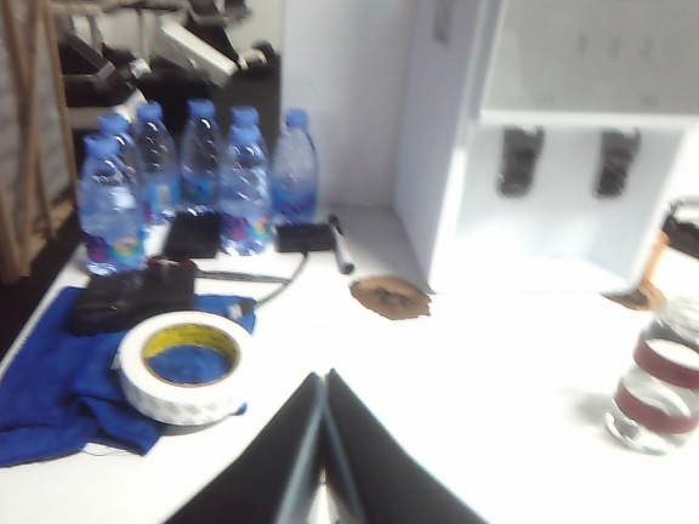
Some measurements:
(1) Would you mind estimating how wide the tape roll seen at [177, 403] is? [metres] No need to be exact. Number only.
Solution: 0.11
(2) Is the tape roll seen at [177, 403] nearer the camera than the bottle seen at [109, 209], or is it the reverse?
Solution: tape roll
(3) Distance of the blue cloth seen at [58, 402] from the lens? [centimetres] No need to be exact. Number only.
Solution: 48
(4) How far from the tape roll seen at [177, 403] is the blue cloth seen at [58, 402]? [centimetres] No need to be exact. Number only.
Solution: 12
